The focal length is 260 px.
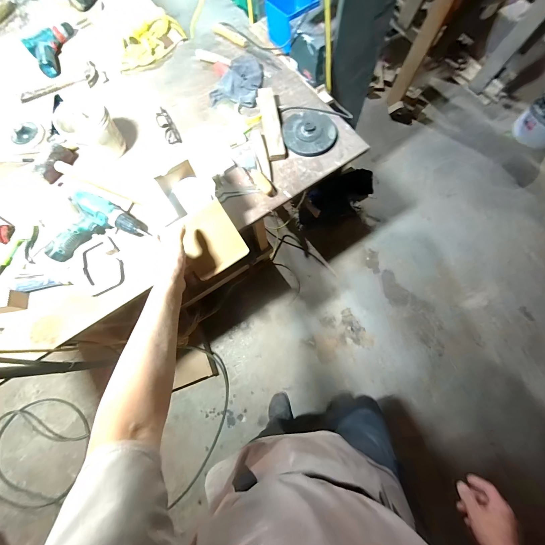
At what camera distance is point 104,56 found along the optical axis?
969 millimetres

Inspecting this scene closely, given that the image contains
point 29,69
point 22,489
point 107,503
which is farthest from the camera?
point 22,489

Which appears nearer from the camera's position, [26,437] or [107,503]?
[107,503]

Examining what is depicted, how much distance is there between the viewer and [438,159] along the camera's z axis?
1.851 meters

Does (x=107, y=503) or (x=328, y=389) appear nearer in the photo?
(x=107, y=503)

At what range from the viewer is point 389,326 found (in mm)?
1443

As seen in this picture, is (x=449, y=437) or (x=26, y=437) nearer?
(x=449, y=437)

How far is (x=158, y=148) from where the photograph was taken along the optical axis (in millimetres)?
789

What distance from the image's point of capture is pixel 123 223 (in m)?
0.656

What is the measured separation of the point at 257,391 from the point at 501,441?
1212mm

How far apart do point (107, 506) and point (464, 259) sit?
1.878 meters

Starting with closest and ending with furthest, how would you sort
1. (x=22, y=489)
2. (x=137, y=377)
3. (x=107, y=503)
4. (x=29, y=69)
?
(x=107, y=503) → (x=137, y=377) → (x=29, y=69) → (x=22, y=489)

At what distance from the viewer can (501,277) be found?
1517 millimetres

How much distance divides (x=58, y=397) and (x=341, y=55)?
1.972m

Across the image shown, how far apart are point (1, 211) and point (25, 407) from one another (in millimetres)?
1244

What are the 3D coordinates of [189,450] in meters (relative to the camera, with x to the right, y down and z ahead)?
(-0.405, 0.868, 1.289)

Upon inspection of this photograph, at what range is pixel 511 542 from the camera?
431mm

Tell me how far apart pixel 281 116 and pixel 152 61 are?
0.542 metres

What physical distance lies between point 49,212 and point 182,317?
0.696 metres

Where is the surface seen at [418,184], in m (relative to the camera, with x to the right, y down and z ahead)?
(0.981, -0.595, 1.779)

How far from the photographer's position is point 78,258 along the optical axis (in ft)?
2.214

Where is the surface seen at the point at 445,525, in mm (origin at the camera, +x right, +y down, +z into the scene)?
(698, 1016, 1062)

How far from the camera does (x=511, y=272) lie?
1523 mm
